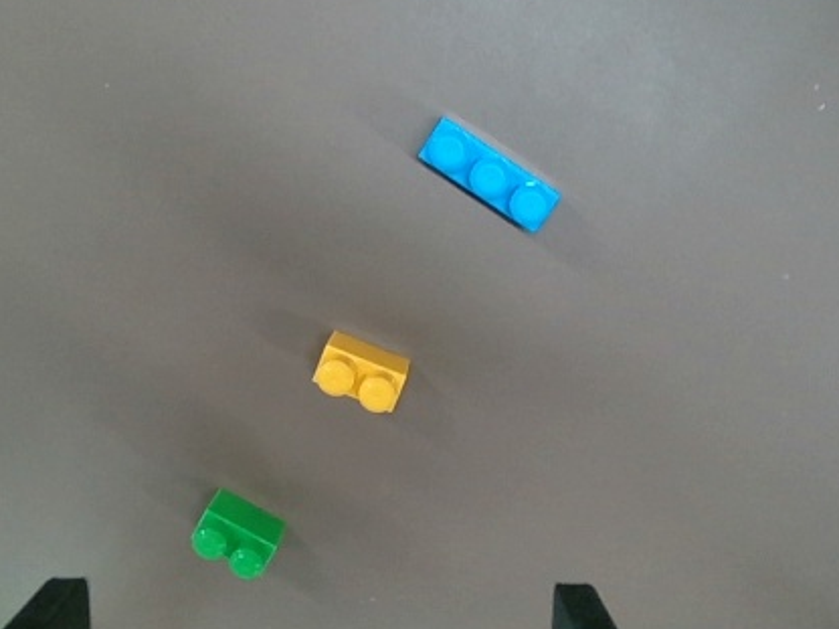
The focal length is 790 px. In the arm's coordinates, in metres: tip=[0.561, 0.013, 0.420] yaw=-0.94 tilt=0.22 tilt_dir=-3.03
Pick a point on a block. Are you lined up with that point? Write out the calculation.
Block: at (455, 152)
Where the gripper would land: (424, 225)
Error right in the picture ≈ 0.023 m
Error up in the picture ≈ 0.056 m
Picture right, in the arm's axes = (cos(yaw), sin(yaw)) = (cos(-0.94), sin(-0.94)) = (0.590, -0.808)
Picture up, in the arm's axes = (-sin(yaw), cos(yaw)) = (0.808, 0.590)
Move = error right · picture right + error up · picture up = 0.023 · (0.590, -0.808) + 0.056 · (0.808, 0.590) = (0.059, 0.014) m
Goal = tip + move = (0.561, 0.013) + (0.059, 0.014) = (0.620, 0.027) m
Length of the move = √(0.059² + 0.014²) = 0.061 m
Lined up (within 0.02 m)? 0.061 ≥ 0.02, so no
